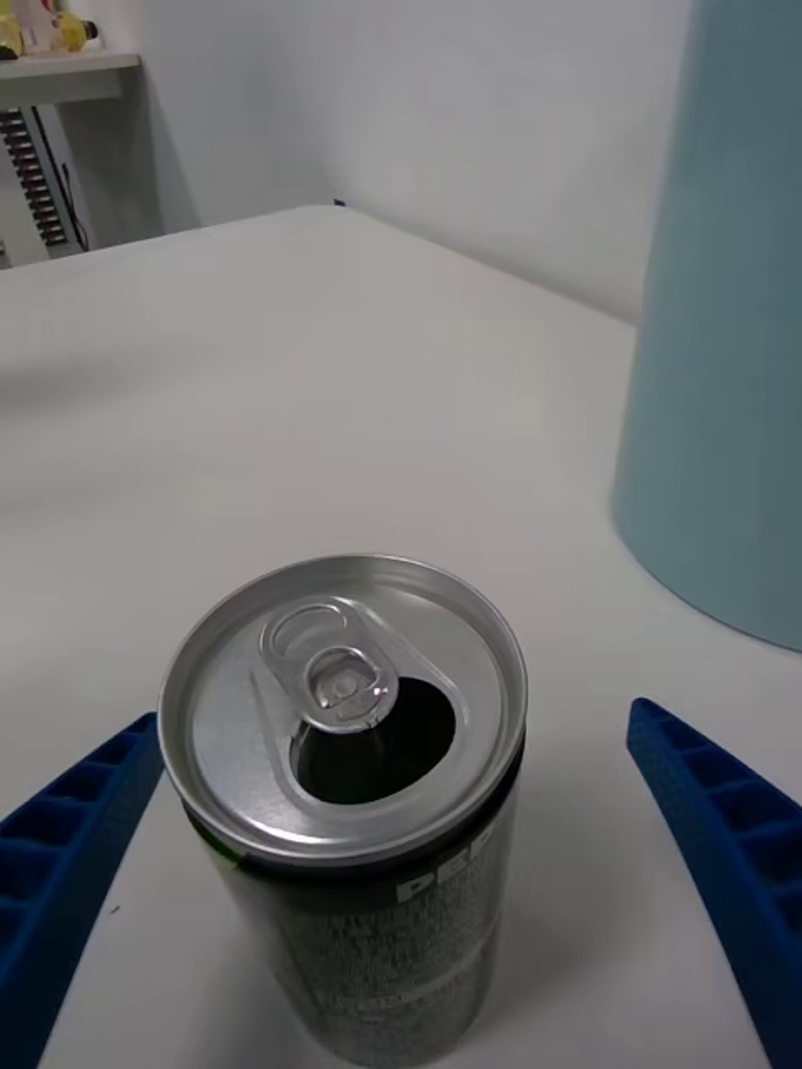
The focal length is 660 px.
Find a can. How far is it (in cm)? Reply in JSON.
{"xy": [350, 785], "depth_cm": 8.7}
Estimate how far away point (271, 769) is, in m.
0.086
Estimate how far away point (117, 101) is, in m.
1.454
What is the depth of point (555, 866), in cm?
17.3
